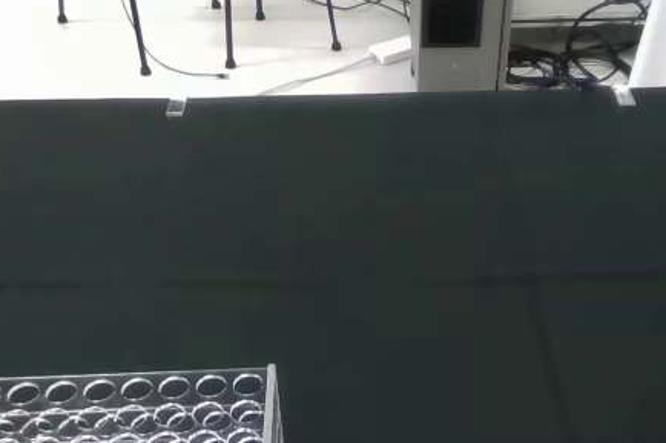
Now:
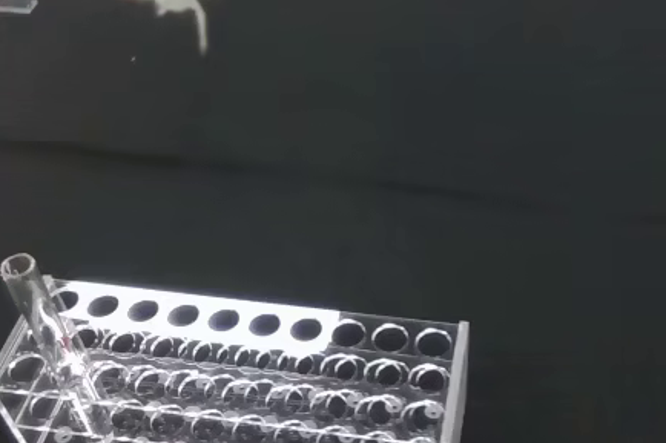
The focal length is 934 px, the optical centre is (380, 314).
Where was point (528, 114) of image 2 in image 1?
[309, 215]
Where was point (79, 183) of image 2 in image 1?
out of view
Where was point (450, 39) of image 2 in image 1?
[236, 164]
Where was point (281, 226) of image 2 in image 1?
[104, 325]
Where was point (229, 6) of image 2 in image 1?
[35, 156]
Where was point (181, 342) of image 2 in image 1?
[24, 417]
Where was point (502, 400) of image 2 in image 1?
[314, 434]
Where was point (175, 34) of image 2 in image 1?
out of view
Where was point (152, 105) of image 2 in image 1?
out of view
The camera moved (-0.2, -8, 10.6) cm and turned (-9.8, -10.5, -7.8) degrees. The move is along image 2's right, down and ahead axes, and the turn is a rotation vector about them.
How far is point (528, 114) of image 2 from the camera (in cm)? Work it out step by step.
Same point in image 1: (309, 215)
Lens distortion: small
Corrected for the turn = (309, 215) rotated by (9.8, 10.5, 7.8) degrees = (507, 51)
Disparity in y = 51 - 114 = -63 px
Pixels from centre = 51 - 314 = -263 px
Depth = (focal length * move down - pixels from centre * move ahead) / disparity = (934 * (-8) - (-263) * 10.6) / (-63) = (-7472 - (-2787.8)) / (-63) = -4684.2 / (-63) = 74.4 cm
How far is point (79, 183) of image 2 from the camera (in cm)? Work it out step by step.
Same point in image 1: out of view, so can't triangulate
Depth ~ 71.1 cm
